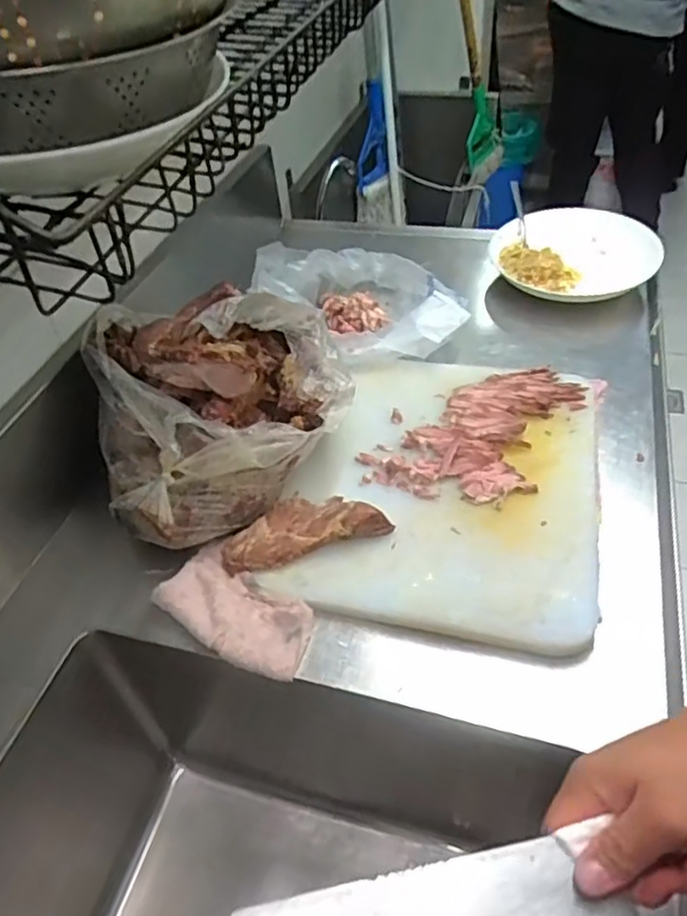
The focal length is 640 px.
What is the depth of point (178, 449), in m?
0.665
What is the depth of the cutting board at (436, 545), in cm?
73.1
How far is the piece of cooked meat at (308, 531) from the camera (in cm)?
67.5
